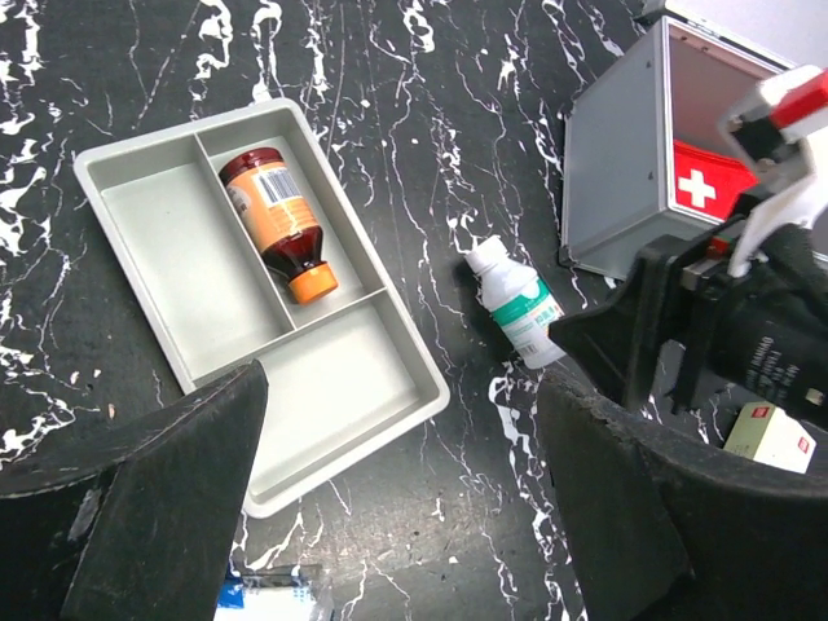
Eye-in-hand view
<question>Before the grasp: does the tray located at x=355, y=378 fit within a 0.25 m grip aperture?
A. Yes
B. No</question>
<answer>A.</answer>
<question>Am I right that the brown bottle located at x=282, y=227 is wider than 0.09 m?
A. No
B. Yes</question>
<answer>A.</answer>
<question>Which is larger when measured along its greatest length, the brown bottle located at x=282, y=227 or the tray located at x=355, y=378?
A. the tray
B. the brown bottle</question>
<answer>A.</answer>
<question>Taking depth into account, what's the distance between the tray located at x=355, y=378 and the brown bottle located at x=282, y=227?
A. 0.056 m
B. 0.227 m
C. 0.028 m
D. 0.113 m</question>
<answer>D.</answer>
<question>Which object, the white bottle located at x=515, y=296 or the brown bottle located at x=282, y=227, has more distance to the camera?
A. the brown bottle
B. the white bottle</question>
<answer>B.</answer>
